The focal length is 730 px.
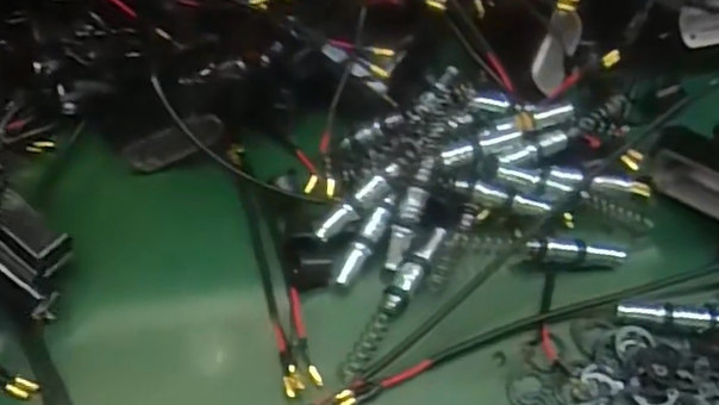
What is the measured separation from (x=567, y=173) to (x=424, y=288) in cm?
9.2

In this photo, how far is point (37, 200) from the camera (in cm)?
36.9

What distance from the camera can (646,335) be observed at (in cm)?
33.4

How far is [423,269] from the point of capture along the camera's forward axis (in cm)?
34.2

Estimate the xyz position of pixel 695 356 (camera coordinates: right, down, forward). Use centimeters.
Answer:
(15.3, 7.0, 33.2)

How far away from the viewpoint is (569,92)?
15.37 inches

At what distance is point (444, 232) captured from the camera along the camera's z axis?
354 mm

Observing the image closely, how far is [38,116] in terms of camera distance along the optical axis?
1.249 feet

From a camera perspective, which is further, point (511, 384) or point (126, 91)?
point (126, 91)

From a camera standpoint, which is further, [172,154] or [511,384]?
[172,154]

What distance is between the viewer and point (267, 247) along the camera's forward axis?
0.36 meters

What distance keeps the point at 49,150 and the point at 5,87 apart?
0.122 feet

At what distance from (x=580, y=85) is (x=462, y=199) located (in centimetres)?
9.9

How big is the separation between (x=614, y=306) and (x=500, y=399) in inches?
2.77

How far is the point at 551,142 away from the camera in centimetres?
36.3

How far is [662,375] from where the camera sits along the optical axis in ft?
1.05

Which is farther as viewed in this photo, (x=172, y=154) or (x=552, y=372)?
(x=172, y=154)

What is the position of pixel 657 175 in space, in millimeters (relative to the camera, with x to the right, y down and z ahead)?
(158, -14, 387)

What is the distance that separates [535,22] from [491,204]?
10.0 cm

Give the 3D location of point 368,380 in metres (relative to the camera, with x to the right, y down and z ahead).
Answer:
(0.004, 0.077, 0.315)

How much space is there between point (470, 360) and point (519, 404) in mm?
28
